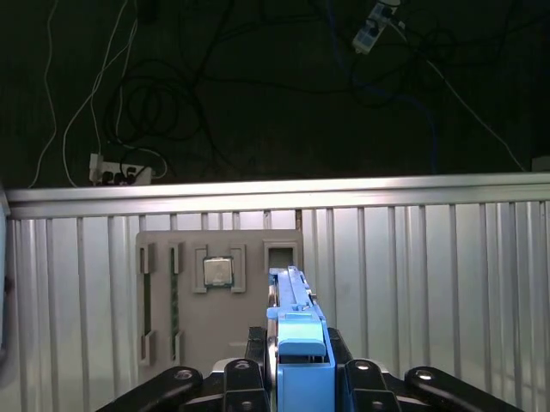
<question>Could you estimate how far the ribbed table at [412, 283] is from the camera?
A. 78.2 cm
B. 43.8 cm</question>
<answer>B. 43.8 cm</answer>
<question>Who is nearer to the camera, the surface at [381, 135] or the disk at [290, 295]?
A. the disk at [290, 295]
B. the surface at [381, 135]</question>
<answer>A. the disk at [290, 295]</answer>
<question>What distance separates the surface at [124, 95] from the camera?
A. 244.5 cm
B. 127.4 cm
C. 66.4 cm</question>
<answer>B. 127.4 cm</answer>
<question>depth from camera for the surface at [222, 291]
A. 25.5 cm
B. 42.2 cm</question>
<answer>B. 42.2 cm</answer>
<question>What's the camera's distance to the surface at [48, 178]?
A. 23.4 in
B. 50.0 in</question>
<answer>B. 50.0 in</answer>
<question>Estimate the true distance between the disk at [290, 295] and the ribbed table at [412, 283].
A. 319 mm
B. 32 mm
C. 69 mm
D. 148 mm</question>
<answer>A. 319 mm</answer>
